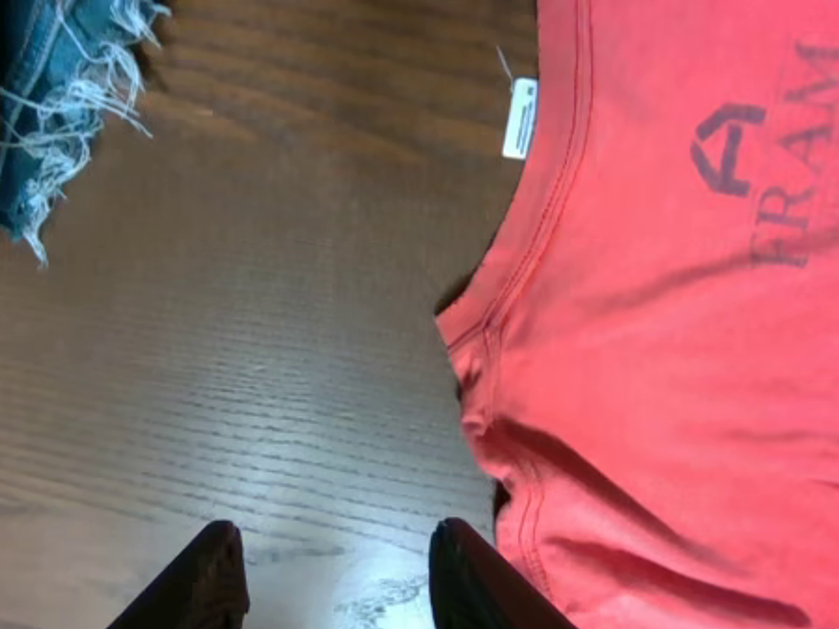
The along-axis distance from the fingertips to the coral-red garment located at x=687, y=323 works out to 0.175 meters.
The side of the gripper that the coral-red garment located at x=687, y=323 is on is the right.
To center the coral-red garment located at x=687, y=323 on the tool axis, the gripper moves 0.157 meters to the right and 0.041 meters down.
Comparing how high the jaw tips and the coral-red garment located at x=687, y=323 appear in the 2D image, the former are lower.
